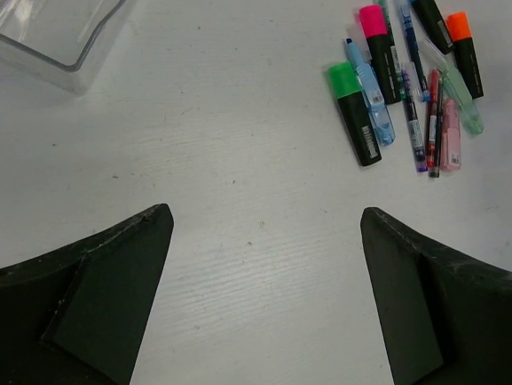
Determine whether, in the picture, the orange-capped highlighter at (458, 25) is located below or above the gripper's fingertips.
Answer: above
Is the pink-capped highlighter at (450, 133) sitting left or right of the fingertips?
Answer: right
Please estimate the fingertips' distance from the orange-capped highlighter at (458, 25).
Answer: 39.8 cm
